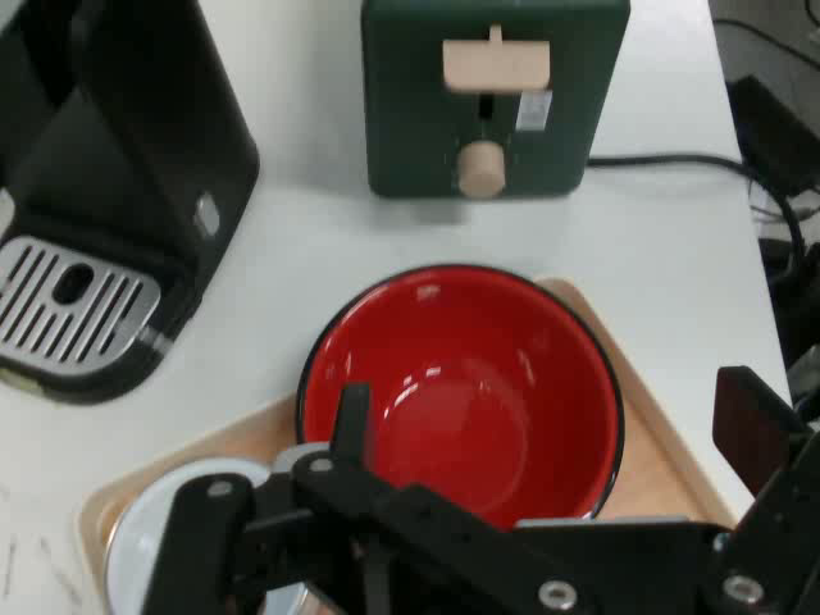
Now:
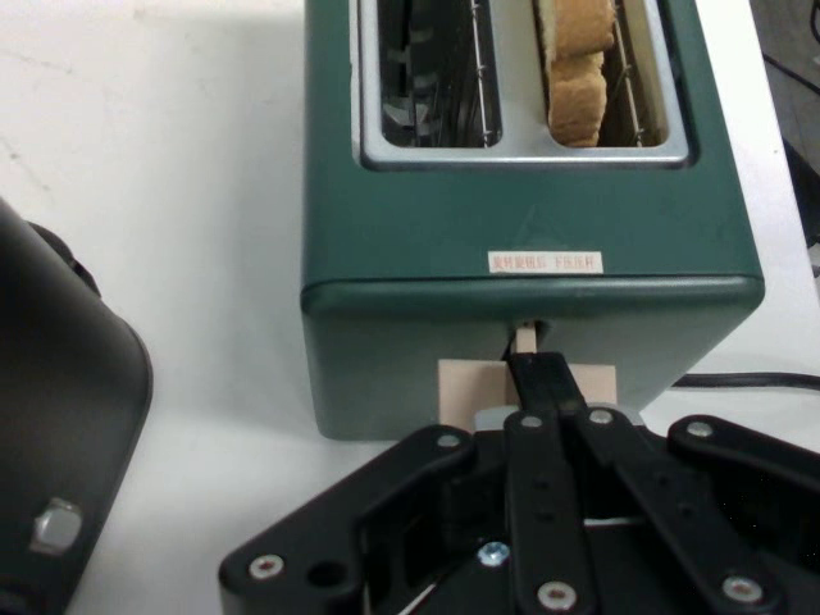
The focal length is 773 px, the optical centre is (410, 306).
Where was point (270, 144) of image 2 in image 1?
[336, 22]
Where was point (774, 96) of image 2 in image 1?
[771, 69]
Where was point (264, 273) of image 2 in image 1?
[332, 101]
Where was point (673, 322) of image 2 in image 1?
[577, 31]
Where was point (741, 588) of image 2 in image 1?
on the gripper
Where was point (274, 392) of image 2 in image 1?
[340, 172]
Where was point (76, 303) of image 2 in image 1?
[222, 69]
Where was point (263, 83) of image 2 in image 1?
out of view
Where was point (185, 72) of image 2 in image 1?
out of view
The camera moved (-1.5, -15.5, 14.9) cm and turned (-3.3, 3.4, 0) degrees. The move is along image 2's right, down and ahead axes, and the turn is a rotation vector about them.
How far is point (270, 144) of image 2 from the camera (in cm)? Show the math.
Same point in image 1: (336, 22)
Lens distortion: small
Corrected for the turn = (336, 22) rotated by (3.3, -3.4, 0) degrees = (287, -32)
Parallax in y = -32 - 144 = -176 px
Pixels from centre = -32 - 306 = -338 px
Depth = (focal length · move down - pixels from centre · move ahead) / parallax = (773 · (-15.5) - (-338) · 14.9) / (-176) = (-11981.5 - (-5036.2)) / (-176) = -6945.3 / (-176) = 39.5 cm
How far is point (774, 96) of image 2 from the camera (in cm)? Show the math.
Same point in image 1: (771, 69)
Lens distortion: small
Corrected for the turn = (771, 69) rotated by (3.3, -3.4, 0) degrees = (723, 26)
Parallax in y = 26 - 96 = -70 px
Pixels from centre = 26 - 306 = -280 px
Depth = (focal length · move down - pixels from centre · move ahead) / parallax = (773 · (-15.5) - (-280) · 14.9) / (-70) = (-11981.5 - (-4172)) / (-70) = -7809.5 / (-70) = 111.6 cm
